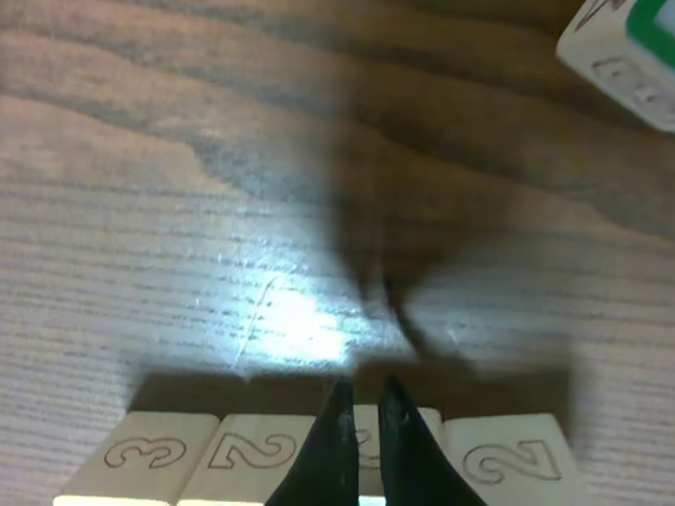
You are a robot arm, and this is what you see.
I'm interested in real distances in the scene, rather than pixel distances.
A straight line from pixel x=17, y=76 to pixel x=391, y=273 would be 3.9 inches long.
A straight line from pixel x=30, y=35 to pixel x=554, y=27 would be 4.6 inches long.
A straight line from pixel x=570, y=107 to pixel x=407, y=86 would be 1.4 inches long.
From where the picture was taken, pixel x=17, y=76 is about 4.3 inches away.
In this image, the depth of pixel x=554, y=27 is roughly 3.6 inches.
